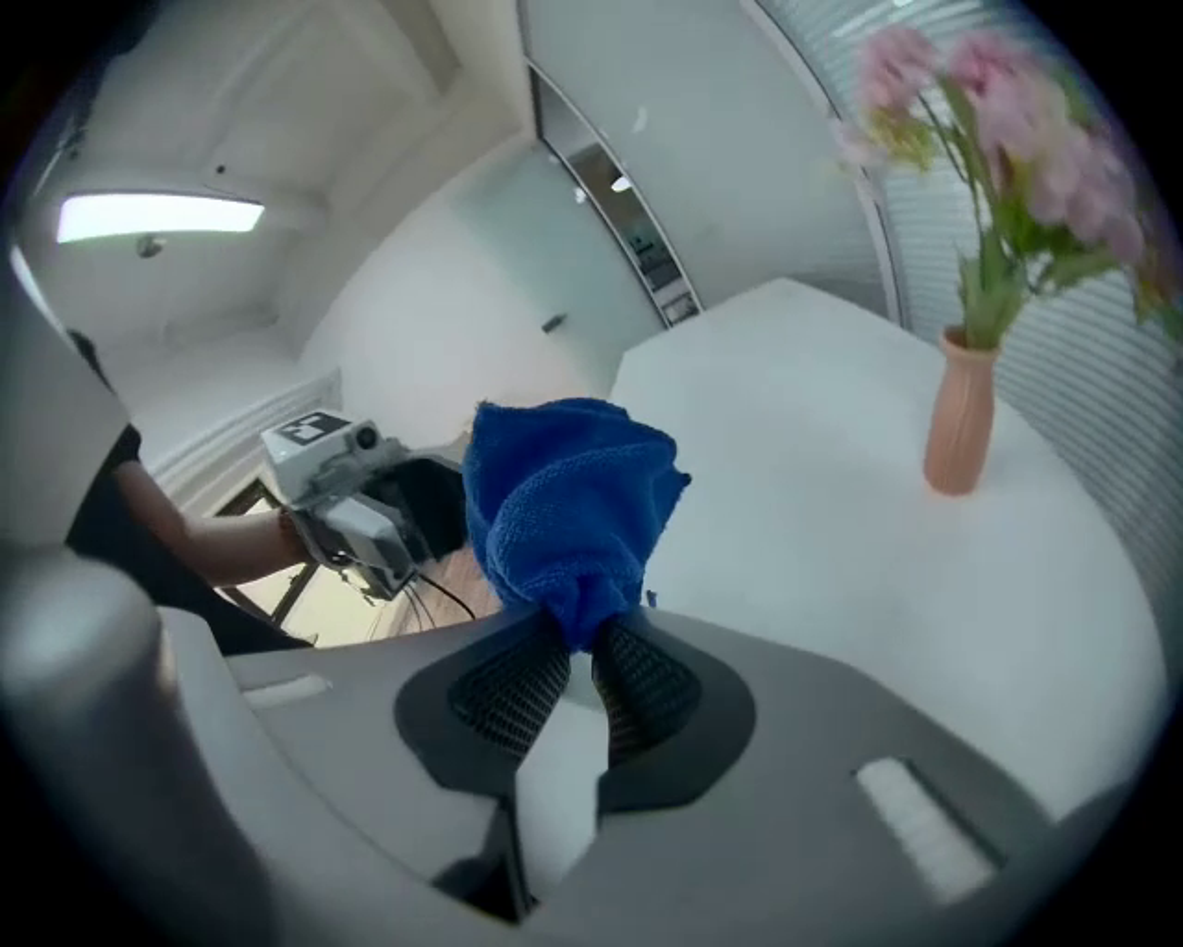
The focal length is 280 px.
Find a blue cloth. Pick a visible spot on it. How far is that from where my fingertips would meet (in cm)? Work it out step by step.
Where the fingertips would meet: pixel (570, 596), depth ≈ 10.7 cm
Blue cloth: pixel (573, 491), depth ≈ 9.8 cm
Forward = object depth − fingertip depth = 9.8 − 10.7 = -0.9 cm
Right of the fingertips ≈ 0.2 cm
Down from the fingertips ≈ -4.4 cm
Total distance = √(forward² + right² + down²) = √((-0.9)² + 0.2² + (-4.4)²) = 4.5 cm
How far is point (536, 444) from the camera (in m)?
0.10
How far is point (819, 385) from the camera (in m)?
0.32
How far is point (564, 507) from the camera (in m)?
0.10
